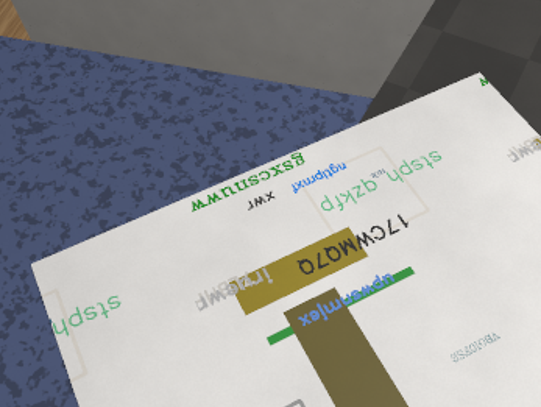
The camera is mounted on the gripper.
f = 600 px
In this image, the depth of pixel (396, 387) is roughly 19.8 centimetres.
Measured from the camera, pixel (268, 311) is 21.6 centimetres away.
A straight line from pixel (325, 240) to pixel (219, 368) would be 6.3 centimetres long.
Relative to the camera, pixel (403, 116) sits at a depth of 26.3 centimetres.
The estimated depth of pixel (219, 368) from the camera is 20.5 centimetres.
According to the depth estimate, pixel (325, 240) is 23.1 centimetres from the camera.
